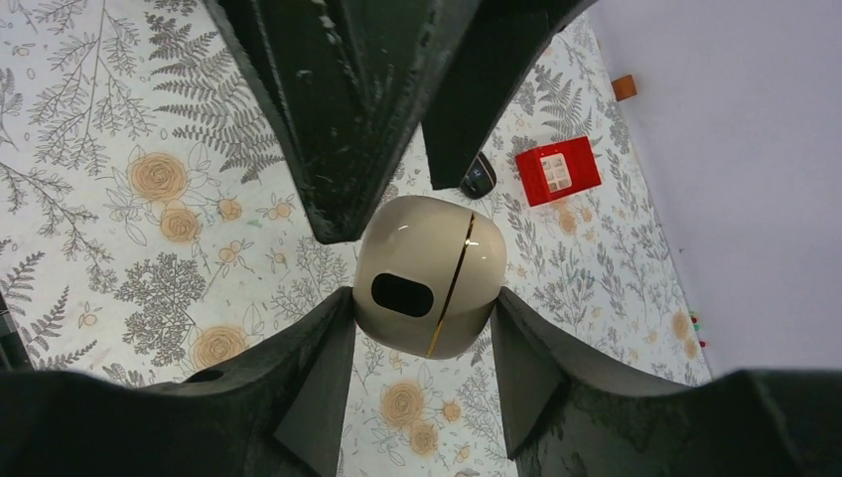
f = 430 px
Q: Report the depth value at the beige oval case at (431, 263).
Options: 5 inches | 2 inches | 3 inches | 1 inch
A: 5 inches
